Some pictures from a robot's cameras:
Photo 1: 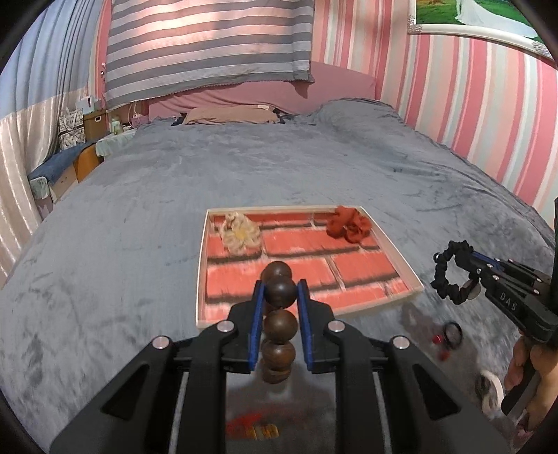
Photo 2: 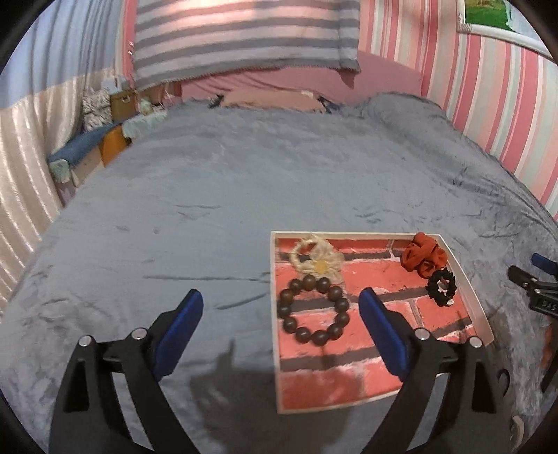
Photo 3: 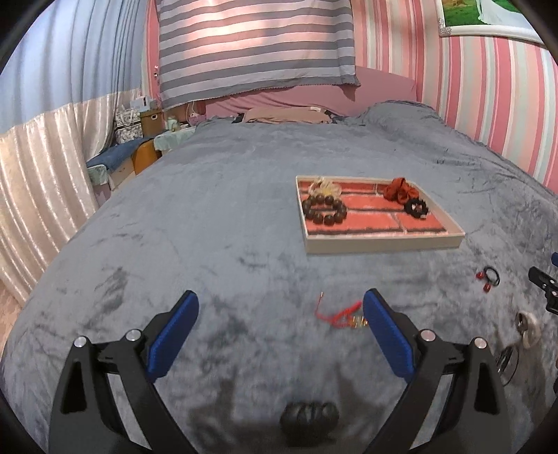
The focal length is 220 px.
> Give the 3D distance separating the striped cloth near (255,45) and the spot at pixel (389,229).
183 cm.
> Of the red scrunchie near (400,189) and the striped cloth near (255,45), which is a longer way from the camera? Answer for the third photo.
The striped cloth.
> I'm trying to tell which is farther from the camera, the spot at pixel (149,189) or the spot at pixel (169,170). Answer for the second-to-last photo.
The spot at pixel (169,170).
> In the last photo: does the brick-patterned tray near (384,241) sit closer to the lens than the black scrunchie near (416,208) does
Yes.
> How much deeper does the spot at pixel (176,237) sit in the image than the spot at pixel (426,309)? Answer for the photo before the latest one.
8 cm.
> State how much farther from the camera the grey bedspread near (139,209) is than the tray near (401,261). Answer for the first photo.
9 cm.
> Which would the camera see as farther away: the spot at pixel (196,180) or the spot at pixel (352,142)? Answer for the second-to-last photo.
The spot at pixel (352,142).
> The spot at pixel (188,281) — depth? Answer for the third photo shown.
28 cm.
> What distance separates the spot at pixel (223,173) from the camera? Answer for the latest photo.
60 cm.
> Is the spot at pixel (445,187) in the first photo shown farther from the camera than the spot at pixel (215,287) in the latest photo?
Yes.
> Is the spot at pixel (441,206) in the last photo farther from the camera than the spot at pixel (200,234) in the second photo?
Yes.
